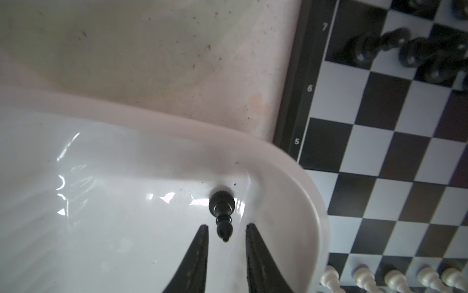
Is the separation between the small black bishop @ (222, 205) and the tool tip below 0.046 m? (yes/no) Yes
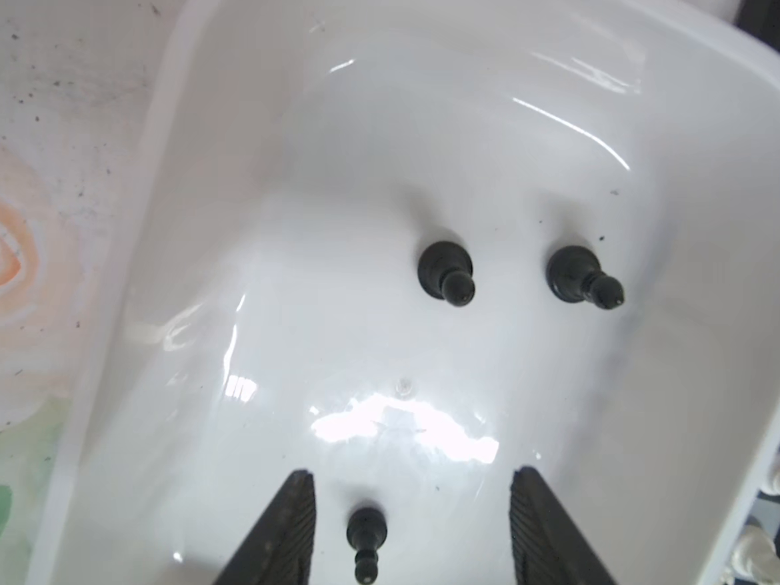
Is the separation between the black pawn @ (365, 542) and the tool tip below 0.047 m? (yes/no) No
